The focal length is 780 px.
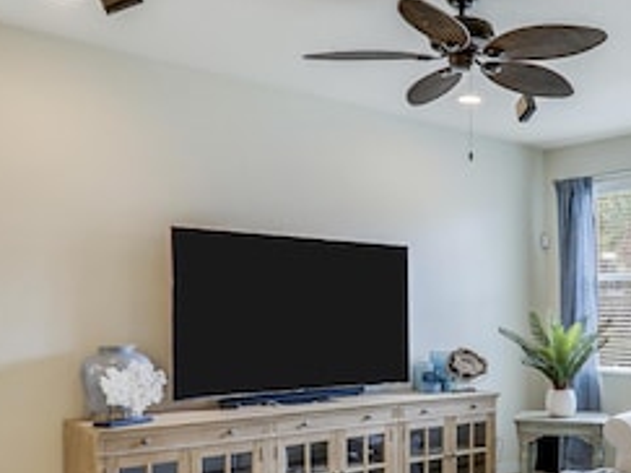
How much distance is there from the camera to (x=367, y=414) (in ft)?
15.4

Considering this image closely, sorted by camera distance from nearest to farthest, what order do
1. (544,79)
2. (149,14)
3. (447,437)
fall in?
(544,79) < (149,14) < (447,437)

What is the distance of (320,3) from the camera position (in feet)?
12.2

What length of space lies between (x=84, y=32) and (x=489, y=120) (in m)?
2.71

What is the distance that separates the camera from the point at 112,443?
12.9ft

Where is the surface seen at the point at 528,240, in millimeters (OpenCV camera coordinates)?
(1779, 26, 6340)

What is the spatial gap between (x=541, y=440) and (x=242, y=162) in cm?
310

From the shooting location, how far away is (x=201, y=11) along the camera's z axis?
3962 mm

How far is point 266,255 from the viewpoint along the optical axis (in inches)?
188

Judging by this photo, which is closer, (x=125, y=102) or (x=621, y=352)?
(x=125, y=102)

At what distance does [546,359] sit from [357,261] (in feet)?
5.49

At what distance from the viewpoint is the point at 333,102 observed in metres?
5.36

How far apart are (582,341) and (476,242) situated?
1126 mm

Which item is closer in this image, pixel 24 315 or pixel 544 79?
pixel 544 79

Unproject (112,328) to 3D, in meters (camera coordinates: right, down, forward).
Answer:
(-1.05, 0.52, 4.50)

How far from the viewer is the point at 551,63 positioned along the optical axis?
4284 millimetres

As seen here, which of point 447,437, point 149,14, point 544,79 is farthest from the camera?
point 447,437

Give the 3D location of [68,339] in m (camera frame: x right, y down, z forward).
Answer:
(-1.24, 0.56, 4.38)

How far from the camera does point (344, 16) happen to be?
3.85m

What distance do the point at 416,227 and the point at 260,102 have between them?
4.56 feet

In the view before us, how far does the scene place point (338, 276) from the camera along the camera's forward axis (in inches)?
198

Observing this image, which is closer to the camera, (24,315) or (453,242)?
(24,315)

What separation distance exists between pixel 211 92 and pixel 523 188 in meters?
2.72
